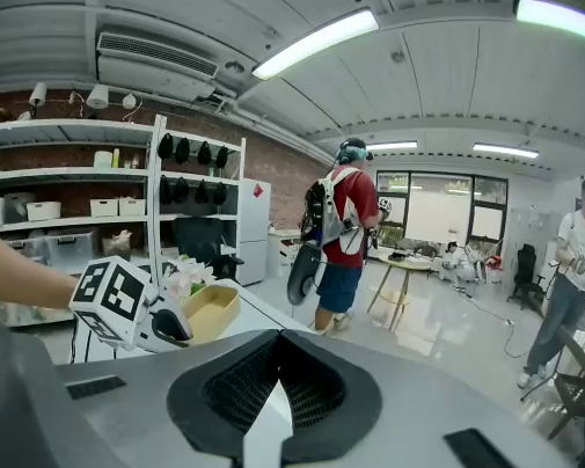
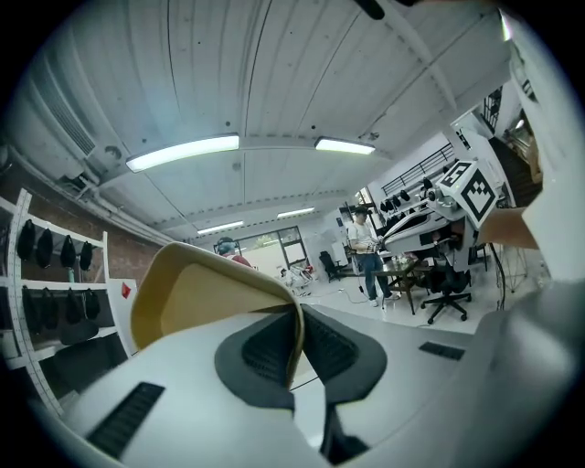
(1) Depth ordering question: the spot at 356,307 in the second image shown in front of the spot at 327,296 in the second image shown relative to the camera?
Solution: yes
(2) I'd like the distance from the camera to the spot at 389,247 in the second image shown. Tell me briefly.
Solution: Somewhere near 0.23 m.
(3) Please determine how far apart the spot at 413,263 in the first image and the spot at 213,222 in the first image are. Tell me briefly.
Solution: Around 2.30 m, point to point.
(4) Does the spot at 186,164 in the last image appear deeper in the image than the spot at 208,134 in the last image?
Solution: yes
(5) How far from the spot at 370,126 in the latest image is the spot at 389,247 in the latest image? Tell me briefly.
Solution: About 2.90 m.
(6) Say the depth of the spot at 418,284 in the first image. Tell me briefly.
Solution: That's 3.32 m.
